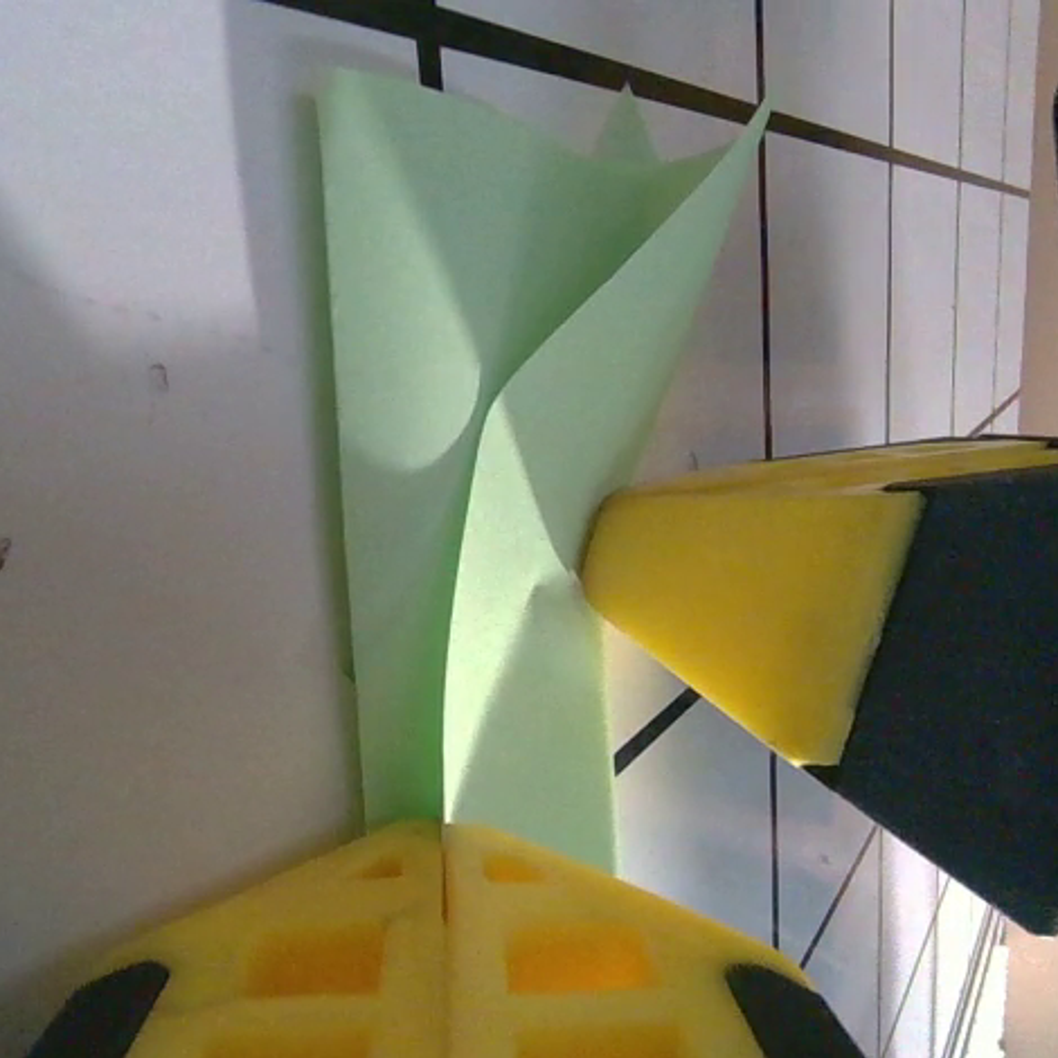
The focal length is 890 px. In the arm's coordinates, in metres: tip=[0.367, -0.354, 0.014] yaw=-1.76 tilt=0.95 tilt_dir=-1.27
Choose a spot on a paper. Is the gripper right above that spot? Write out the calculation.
Paper: at (516, 275)
Spot straight below the gripper: (387, 854)
Offset right in the picture ≈ 0.017 m
Offset up in the picture ≈ 0.064 m
Picture right, in the arm's axes = (cos(yaw), sin(yaw)) = (cos(-1.76), sin(-1.76)) = (-0.188, -0.982)
Picture up, in the arm's axes = (-sin(yaw), cos(yaw)) = (0.982, -0.188)
Move = offset right × picture right + offset up × picture up = 0.017 × (-0.188, -0.982) + 0.064 × (0.982, -0.188) = (0.060, -0.029) m
Goal = tip + move = (0.367, -0.354) + (0.060, -0.029) = (0.427, -0.383) m
Length of the move = √(0.060² + (-0.029)²) = 0.067 m
Lined up (within 0.02 m)? 0.067 ≥ 0.02, so no
